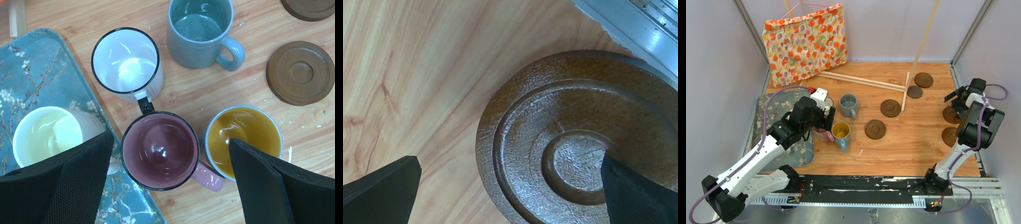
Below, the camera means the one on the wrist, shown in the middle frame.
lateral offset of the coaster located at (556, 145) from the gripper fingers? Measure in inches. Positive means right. 0.9
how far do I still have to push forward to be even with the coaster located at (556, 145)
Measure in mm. 6
